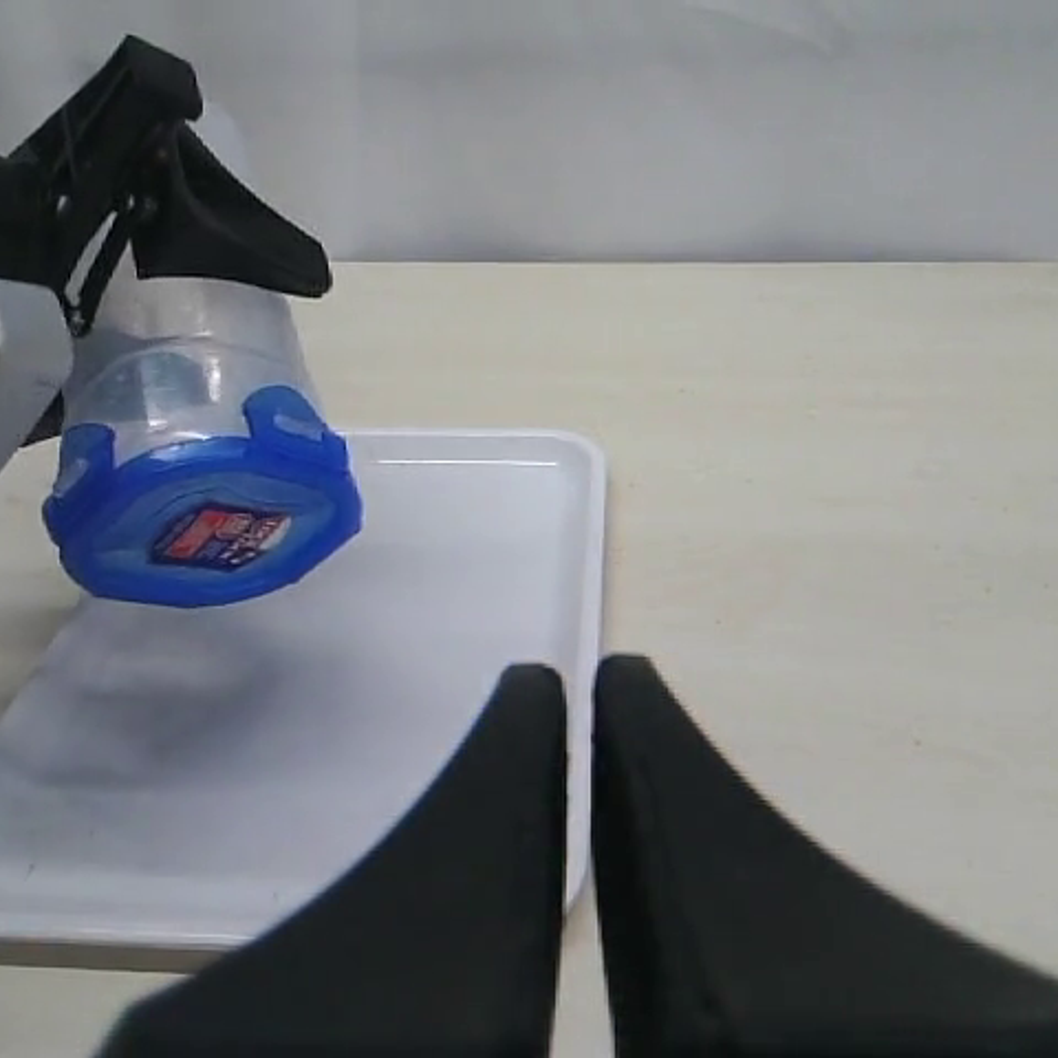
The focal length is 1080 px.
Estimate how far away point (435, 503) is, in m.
0.489
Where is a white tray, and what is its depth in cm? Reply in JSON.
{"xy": [192, 765], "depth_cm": 36.5}
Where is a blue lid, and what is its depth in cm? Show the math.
Position in the image: (221, 519)
Endpoints: (49, 535), (351, 474)
Size in the image = sqrt((351 - 49)^2 + (535 - 474)^2) = 308 px
Physical size: about 7.9 cm
Depth = focal length * physical size / size in the image = 1080 * 7.9 / 308 = 27.7 cm
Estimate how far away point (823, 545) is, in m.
0.454
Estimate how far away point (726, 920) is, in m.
0.065
